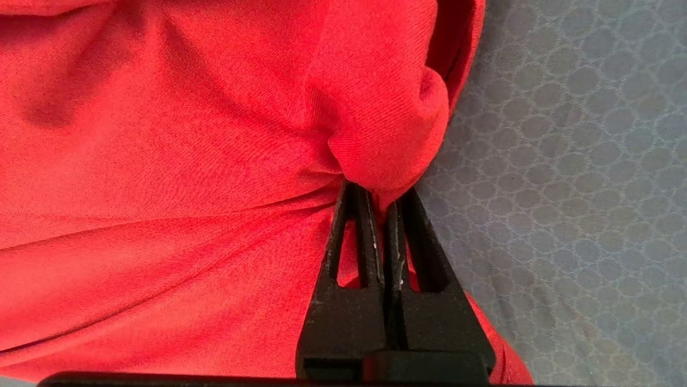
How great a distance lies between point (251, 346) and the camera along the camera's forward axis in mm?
147

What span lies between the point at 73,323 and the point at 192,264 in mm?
70

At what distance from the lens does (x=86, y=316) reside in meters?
0.156

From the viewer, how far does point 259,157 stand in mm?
125

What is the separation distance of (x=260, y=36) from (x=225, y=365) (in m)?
0.136

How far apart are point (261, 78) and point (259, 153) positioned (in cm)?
2.6

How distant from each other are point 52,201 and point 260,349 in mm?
101

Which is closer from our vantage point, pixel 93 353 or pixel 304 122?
pixel 304 122

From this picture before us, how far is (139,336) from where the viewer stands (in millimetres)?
154

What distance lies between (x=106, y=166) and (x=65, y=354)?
102 mm

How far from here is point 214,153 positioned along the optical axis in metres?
0.126

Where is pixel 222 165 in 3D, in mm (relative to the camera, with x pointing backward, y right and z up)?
(-126, -45, 11)

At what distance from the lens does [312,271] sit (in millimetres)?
137

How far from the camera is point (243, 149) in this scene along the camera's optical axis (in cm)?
12.5

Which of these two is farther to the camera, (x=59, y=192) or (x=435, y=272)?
(x=59, y=192)

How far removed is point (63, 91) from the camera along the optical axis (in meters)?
0.119

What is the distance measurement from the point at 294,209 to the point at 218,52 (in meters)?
0.061

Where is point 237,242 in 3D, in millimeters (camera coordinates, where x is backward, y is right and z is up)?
(-140, -44, -19)

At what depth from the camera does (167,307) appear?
0.148m

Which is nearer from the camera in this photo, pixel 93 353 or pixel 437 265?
pixel 437 265

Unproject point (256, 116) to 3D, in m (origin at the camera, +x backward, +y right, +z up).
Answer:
(-0.123, -0.032, 0.028)
